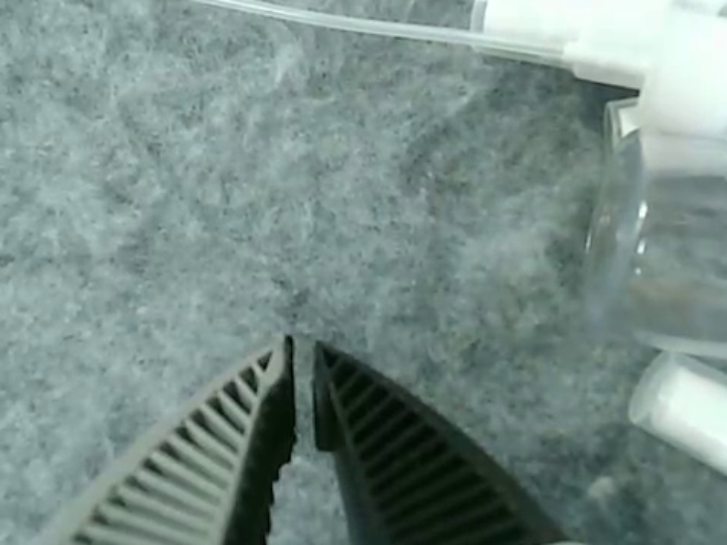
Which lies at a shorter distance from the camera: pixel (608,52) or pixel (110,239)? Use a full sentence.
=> For pixel (608,52) versus pixel (110,239), closer to the camera is pixel (608,52).
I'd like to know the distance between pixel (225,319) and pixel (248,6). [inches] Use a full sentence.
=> A string stretched from pixel (225,319) to pixel (248,6) would measure 2.9 inches.
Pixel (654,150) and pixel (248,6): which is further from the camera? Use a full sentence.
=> In this photo, of pixel (654,150) and pixel (248,6), the more distant one is pixel (248,6).
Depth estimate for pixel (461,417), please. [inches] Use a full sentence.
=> The estimated depth of pixel (461,417) from the camera is 5.6 inches.
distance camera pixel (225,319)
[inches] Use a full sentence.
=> Along the camera's viewing axis, pixel (225,319) is 5.9 inches out.
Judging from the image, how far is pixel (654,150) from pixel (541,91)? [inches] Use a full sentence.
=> Taking depth into account, pixel (654,150) and pixel (541,91) are 1.4 inches apart.
